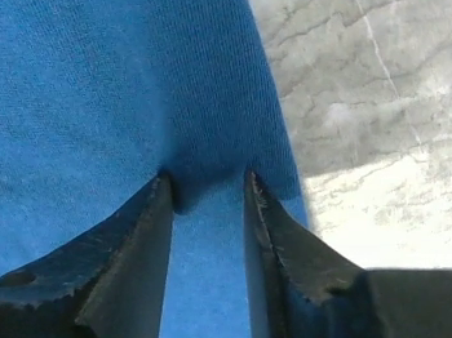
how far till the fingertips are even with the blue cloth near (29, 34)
1.2 centimetres
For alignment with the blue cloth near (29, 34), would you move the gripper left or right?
Left
